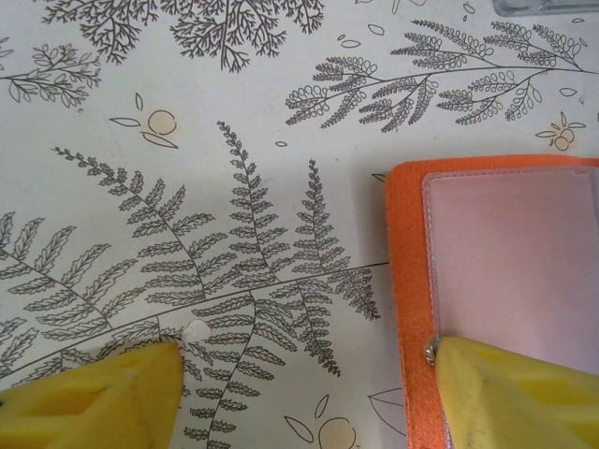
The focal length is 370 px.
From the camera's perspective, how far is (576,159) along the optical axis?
111 millimetres

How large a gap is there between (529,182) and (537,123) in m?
0.03

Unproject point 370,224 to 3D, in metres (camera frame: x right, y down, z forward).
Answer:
(0.020, 0.000, 0.108)

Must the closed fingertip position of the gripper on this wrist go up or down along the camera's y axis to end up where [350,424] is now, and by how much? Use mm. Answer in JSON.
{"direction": "down", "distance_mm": 22}

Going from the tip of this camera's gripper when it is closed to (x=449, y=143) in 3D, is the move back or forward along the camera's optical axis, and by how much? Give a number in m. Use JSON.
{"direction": "forward", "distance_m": 0.021}

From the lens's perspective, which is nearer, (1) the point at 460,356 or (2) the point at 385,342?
(1) the point at 460,356

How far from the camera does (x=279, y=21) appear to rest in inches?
4.32

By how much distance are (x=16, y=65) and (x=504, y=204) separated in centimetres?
14.0

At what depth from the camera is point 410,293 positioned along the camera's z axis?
0.318 feet

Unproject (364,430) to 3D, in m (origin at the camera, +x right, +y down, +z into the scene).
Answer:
(0.017, 0.058, 0.102)

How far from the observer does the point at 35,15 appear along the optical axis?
98 mm

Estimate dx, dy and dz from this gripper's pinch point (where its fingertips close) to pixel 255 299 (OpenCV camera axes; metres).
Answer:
(-0.015, -0.014, 0.007)

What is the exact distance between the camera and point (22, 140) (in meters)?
0.10

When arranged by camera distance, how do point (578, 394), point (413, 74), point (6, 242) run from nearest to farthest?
point (578, 394) → point (6, 242) → point (413, 74)

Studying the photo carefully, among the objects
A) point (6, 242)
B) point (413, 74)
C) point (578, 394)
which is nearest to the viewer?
point (578, 394)

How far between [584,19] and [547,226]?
8.1cm

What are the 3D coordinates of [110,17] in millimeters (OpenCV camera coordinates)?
(-54, -59, 102)

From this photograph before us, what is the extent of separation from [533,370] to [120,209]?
0.10 m

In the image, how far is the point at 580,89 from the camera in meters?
0.12

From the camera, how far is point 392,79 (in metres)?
0.11

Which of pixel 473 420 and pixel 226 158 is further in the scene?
pixel 226 158

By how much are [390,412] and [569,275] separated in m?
0.07

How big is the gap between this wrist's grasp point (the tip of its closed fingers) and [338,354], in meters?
0.01

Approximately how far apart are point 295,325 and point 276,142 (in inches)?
2.07

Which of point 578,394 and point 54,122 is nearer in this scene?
point 578,394

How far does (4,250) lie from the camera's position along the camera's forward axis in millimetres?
92

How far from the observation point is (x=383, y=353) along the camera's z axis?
0.10 m
